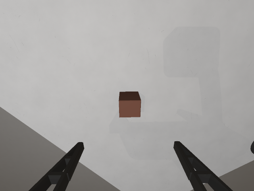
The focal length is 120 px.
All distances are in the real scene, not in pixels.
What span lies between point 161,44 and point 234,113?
25.8cm

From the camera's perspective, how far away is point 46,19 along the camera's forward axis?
0.680ft

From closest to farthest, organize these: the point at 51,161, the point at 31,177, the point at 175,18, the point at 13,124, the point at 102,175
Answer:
the point at 175,18 < the point at 102,175 < the point at 13,124 < the point at 51,161 < the point at 31,177

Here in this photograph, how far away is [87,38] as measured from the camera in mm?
220

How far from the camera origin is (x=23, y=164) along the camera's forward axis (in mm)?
1581

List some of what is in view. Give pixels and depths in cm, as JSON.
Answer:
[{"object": "block", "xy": [129, 104], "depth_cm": 21.8}]

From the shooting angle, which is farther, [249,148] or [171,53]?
[249,148]

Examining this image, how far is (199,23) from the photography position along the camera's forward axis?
0.216 meters

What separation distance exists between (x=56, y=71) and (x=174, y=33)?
250mm

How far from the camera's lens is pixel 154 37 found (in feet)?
0.731

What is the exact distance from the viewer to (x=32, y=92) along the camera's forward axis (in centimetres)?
25.7

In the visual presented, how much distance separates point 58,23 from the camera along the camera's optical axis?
0.210 metres

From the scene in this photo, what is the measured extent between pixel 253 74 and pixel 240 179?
258.4 centimetres

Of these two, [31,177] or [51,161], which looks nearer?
[51,161]

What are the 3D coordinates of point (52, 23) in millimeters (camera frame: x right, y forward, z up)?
(-135, 210, 130)

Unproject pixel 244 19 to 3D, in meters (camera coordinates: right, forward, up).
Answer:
(0.219, 0.215, 0.141)

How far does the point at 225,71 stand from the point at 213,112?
0.334ft

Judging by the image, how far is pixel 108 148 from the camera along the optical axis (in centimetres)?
32.2
